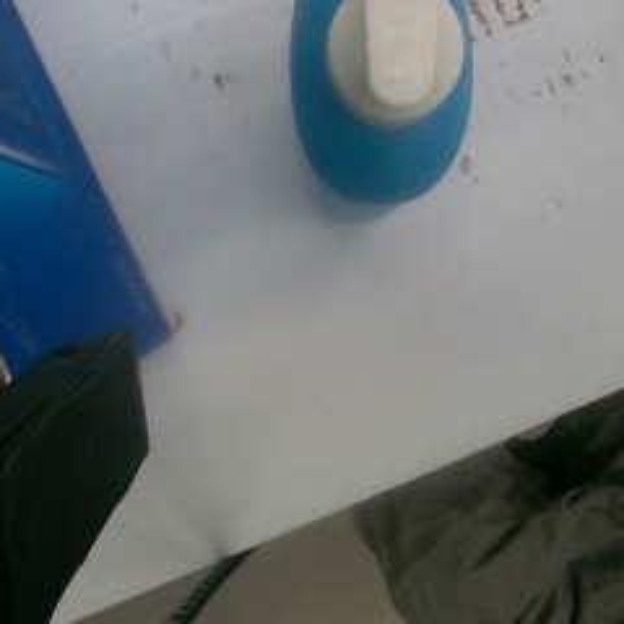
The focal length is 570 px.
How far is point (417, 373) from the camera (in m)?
0.338
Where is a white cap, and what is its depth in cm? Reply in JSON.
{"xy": [393, 37], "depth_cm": 12.6}
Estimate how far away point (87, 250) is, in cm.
25.7
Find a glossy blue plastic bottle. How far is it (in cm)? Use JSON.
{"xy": [378, 162], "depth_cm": 15.6}
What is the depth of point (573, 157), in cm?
32.6
